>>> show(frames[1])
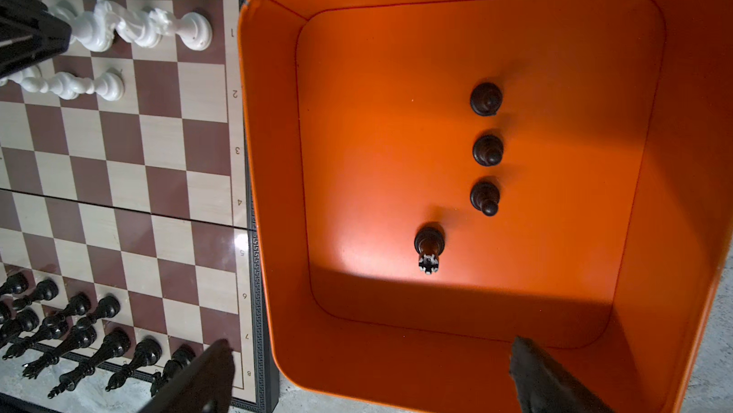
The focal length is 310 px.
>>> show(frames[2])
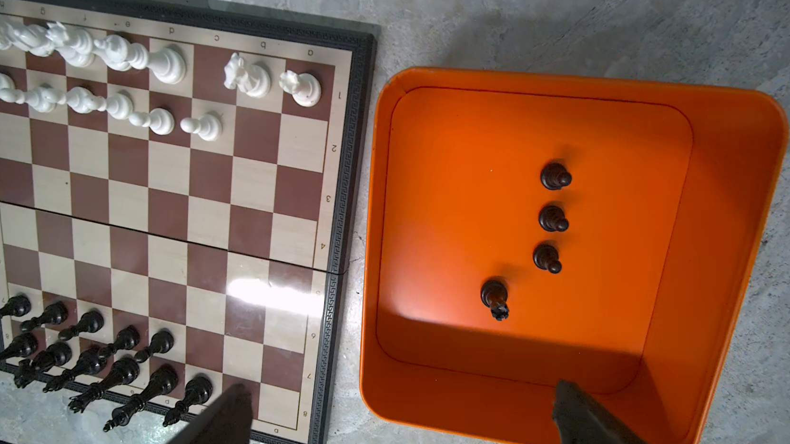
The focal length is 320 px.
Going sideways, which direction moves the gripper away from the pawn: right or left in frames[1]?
left
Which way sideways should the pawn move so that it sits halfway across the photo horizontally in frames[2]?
right
